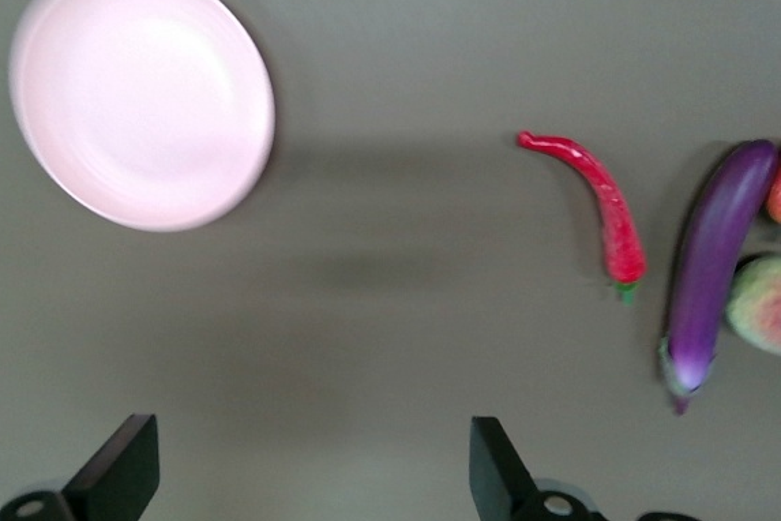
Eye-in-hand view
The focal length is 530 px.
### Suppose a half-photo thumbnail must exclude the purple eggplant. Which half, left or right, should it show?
left

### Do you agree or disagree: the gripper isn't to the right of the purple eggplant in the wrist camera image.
agree

